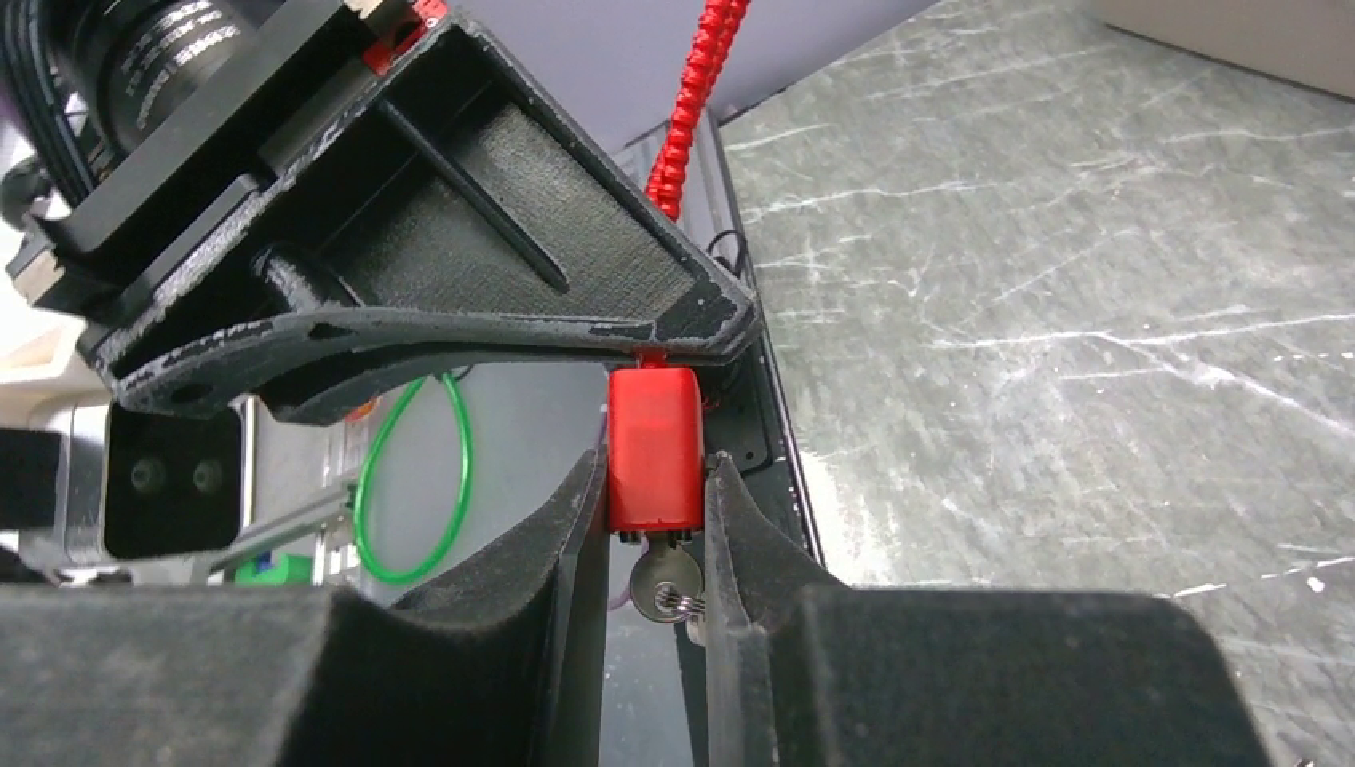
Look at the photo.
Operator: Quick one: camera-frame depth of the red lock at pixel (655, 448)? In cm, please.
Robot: 12.8 cm
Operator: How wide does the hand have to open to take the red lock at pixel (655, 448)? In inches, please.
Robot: 0.7 in
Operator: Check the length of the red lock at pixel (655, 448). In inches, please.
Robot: 1.2 in
